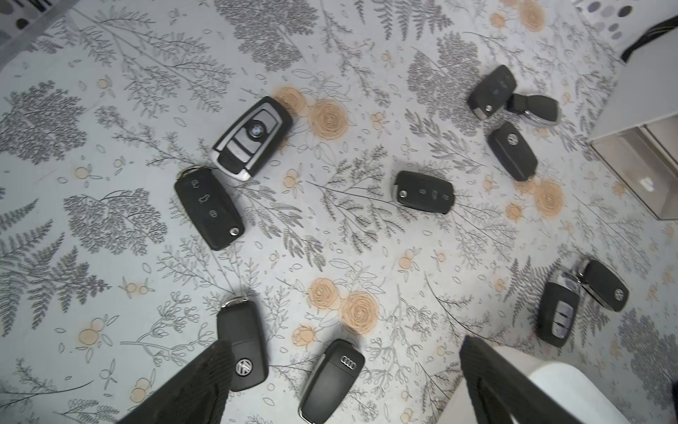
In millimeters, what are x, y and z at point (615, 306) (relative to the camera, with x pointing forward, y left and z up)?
(283, -324, -104)

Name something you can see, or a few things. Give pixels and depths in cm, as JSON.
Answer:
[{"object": "Audi-badged key", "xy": [332, 382], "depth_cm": 20.4}, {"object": "VW-badged key", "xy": [241, 352], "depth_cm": 19.4}]

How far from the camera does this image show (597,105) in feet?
1.050

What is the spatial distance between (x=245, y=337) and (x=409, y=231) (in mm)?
177

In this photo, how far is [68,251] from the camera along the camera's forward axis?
18.8 centimetres

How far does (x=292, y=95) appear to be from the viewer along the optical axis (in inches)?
9.24

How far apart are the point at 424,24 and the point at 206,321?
36.3 cm

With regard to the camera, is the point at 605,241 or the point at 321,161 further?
the point at 605,241

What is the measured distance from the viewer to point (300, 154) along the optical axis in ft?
0.762

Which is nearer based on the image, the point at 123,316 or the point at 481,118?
the point at 123,316

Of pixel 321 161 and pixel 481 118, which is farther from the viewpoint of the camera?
pixel 481 118

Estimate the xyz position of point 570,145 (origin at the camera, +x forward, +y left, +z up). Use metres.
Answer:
(0.305, -0.292, 0.082)

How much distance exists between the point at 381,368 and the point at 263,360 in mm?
113

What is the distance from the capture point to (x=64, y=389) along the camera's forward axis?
0.596ft

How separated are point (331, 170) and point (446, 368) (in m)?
0.225

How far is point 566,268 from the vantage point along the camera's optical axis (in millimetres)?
290

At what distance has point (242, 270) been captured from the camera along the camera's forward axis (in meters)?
0.215

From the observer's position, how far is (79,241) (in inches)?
7.49
